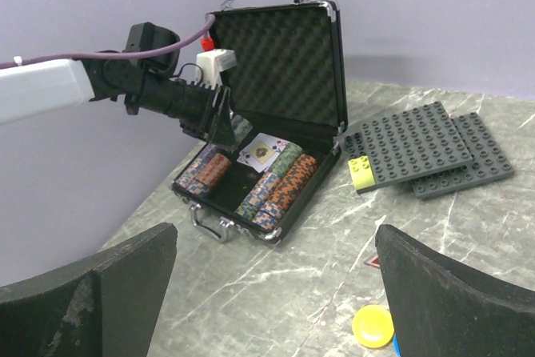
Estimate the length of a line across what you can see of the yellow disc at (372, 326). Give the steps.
Actual span ≈ 4.8 cm
Opposite edges: (367, 306), (378, 347)
Apparent span = √((378 − 367)² + (347 − 306)²) = 42 px
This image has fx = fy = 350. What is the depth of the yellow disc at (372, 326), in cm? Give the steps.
Distance from the camera = focal length × actual span ÷ apparent span = 350 × 4.8 ÷ 42 = 40.0 cm
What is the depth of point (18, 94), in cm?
38.7
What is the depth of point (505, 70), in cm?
52.8
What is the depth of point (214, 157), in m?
0.686
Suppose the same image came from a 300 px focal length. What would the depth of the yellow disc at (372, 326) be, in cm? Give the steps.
Distance from the camera = focal length × actual span ÷ apparent span = 300 × 4.8 ÷ 42 = 34.3 cm
